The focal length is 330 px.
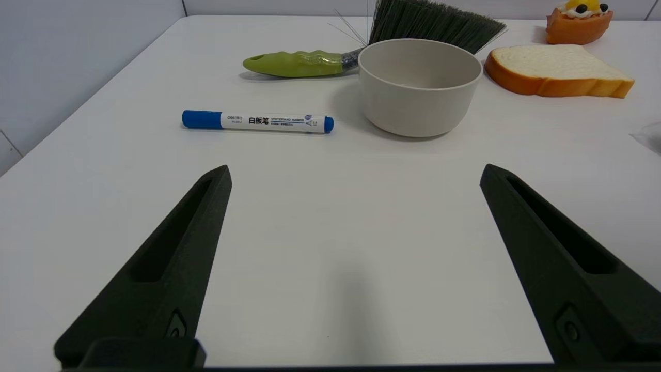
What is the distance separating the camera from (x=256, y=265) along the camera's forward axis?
209mm

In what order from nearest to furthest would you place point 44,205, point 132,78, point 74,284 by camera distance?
point 74,284
point 44,205
point 132,78

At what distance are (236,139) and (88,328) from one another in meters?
0.263

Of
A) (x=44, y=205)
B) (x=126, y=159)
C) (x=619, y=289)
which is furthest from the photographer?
(x=126, y=159)

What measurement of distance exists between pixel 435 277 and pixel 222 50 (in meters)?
0.431

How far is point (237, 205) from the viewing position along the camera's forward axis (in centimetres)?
24.8

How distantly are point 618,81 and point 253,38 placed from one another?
0.473 m

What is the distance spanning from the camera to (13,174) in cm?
27.4

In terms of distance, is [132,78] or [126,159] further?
[132,78]

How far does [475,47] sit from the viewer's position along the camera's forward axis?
384 millimetres

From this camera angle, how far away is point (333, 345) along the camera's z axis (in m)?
0.173

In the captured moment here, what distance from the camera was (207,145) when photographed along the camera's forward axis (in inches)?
11.98

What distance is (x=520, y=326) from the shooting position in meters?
0.180

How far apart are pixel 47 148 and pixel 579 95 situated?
549 mm

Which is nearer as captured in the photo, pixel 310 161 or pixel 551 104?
pixel 310 161

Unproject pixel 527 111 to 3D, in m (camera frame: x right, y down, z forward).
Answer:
(0.204, -0.084, 0.352)

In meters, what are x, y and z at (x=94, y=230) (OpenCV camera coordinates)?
(-0.167, 0.028, 0.230)

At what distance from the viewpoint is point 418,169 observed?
0.279 m

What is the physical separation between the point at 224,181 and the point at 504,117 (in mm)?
321

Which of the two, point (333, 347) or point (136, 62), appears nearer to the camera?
point (333, 347)

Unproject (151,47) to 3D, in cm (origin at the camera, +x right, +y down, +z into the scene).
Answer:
(-26.9, -20.9, 48.1)

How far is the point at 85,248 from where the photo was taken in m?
0.218

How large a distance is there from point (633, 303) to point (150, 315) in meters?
0.098
